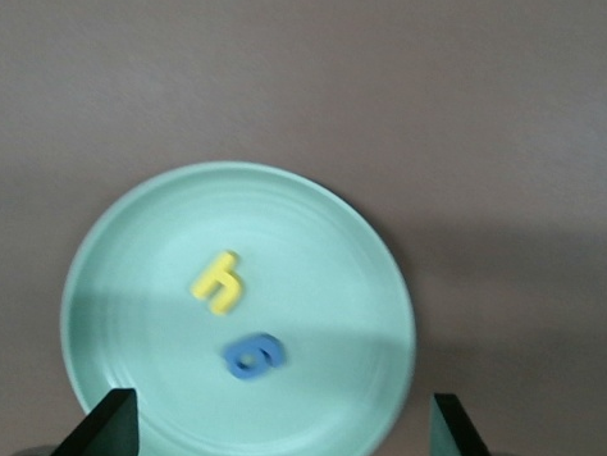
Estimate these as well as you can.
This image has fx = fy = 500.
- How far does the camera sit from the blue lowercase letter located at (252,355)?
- Its depth is about 300 millimeters.
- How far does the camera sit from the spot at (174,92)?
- Its depth is about 294 millimeters.
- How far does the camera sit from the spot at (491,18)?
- Its depth is about 278 millimeters.
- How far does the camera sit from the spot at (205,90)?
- Its depth is about 293 millimeters.
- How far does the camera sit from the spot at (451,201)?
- Its depth is about 290 millimeters.
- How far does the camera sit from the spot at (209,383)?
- Its depth is about 308 millimeters.
